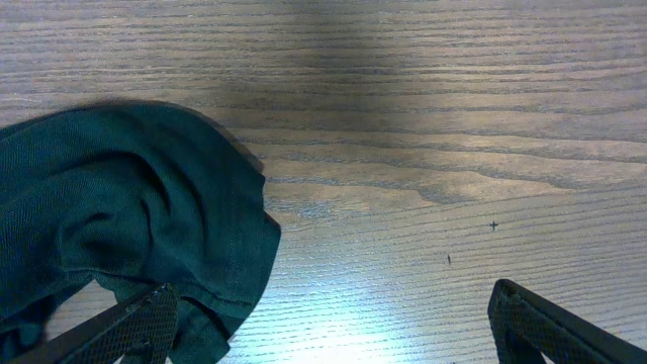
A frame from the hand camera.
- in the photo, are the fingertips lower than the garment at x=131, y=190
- yes
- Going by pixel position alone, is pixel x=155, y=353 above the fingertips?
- no
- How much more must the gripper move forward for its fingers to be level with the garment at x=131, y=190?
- about 8.4 cm
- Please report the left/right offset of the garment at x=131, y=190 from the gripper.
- left by 10.3 cm
